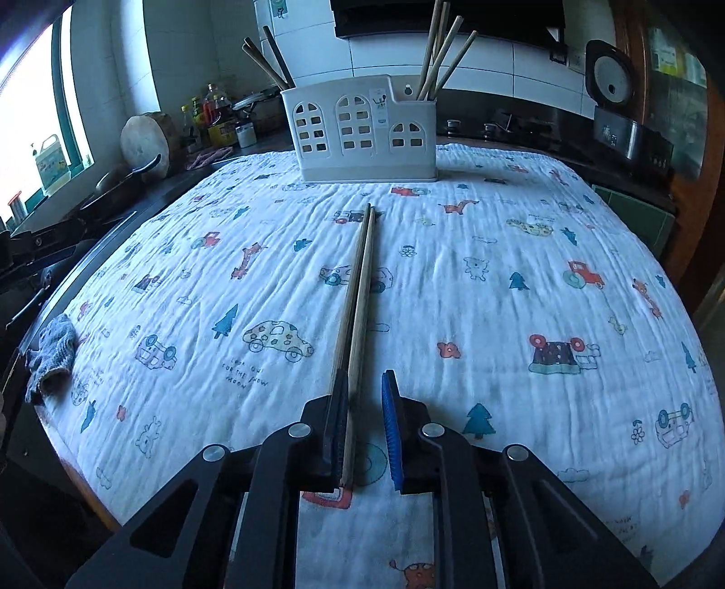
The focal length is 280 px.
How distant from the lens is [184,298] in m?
0.213

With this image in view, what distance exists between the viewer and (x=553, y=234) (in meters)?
0.218

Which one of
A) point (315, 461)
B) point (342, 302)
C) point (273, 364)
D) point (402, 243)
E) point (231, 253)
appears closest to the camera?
point (315, 461)

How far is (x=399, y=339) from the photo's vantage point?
0.517 feet

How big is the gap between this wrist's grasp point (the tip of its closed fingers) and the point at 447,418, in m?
0.044

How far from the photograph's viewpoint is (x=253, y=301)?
0.196 m

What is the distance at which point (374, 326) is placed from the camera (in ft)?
0.545

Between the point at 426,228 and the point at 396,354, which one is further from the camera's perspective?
the point at 426,228

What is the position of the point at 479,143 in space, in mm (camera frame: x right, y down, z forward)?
(270, -377, 514)

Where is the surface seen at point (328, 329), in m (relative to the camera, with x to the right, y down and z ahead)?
(-0.020, 0.013, 0.169)

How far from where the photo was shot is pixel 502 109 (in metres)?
0.792

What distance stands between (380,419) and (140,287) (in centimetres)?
29.0

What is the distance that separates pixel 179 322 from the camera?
0.191 meters

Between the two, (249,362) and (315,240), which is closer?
(249,362)

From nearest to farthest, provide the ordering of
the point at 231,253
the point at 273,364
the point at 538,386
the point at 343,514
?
1. the point at 343,514
2. the point at 538,386
3. the point at 273,364
4. the point at 231,253

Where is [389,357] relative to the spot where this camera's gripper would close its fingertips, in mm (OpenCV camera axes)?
(14, -10, 21)

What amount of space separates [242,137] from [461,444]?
1.049m

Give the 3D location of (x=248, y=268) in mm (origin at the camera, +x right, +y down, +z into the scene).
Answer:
(-98, -35, 228)

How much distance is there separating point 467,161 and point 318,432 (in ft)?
1.466

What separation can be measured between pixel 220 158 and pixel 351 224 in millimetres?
771

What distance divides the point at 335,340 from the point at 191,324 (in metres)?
0.119

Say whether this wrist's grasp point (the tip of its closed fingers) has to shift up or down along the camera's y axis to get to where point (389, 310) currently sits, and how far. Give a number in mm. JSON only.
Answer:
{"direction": "up", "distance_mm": 36}

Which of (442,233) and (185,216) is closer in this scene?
(442,233)

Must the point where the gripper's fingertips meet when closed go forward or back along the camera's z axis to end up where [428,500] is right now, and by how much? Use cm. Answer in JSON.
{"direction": "back", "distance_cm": 3.3}

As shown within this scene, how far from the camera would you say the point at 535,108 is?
0.736 m

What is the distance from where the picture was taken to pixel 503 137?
2.024ft

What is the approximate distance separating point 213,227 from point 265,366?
0.781 feet
